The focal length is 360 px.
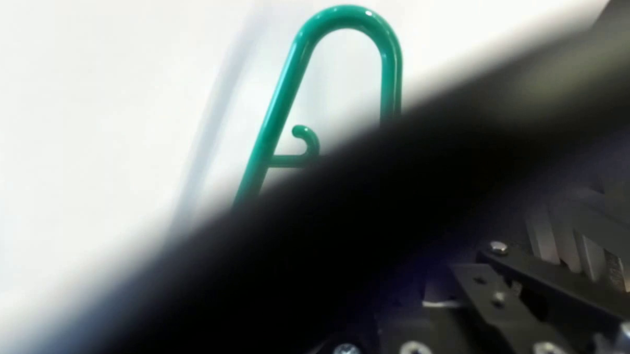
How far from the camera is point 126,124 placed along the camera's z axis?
8.01 inches

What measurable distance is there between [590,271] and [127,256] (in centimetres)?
104.3

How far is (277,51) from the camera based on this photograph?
0.185 metres

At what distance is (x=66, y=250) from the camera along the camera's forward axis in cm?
23.0

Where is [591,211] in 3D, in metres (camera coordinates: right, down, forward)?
(0.532, 0.067, 0.685)

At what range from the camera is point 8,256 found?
0.236m

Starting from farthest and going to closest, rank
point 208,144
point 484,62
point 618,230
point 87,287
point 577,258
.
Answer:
point 577,258 > point 618,230 > point 87,287 > point 208,144 > point 484,62

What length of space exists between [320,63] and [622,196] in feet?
2.457

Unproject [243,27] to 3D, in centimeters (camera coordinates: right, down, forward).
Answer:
(-3.7, -7.7, 18.4)

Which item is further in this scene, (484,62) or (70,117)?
(70,117)

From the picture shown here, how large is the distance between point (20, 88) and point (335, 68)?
0.591ft

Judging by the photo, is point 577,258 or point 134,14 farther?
point 577,258

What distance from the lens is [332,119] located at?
19.2 cm

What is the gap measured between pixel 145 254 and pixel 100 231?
0.031 meters

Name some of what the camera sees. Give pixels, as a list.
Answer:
- hanger (282, 101)

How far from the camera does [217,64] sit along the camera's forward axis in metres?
0.190

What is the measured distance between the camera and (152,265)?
226 millimetres

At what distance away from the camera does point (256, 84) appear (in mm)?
191
